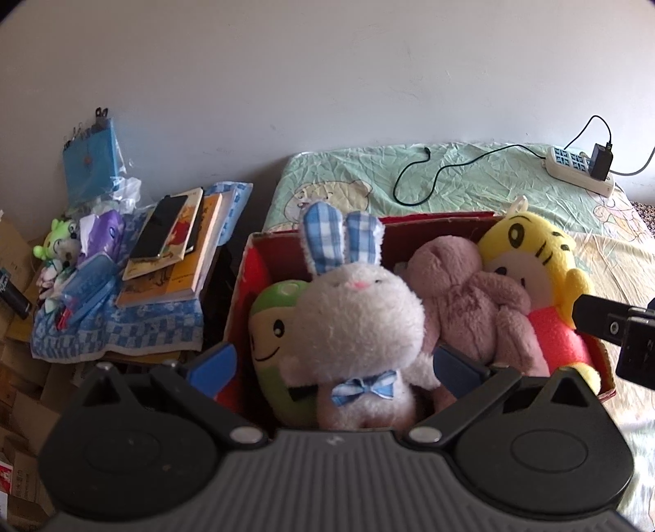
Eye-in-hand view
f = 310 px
The spot at pixel (373, 120) is how far from the camera? Answer: Looks like 58.3cm.
Which is the more faraway one, the red box located at (434, 221) or the white rabbit located at (356, 323)? Answer: The red box, I'd say.
For this image, determine the depth of the green plush located at (270, 327). Answer: 22.8cm or so.
At what distance from the camera does the phone located at (161, 227) appear? Answer: Around 49.5cm.
What's the distance to the yellow tiger located at (532, 266) from the camera position? Answer: 19.7cm, roughly.
What's the range from the camera to the spot at pixel (99, 210)? Answer: It's about 57.7cm away.
Let me know the depth of the pink bear located at (471, 303). Answer: I'd say 19.7cm.
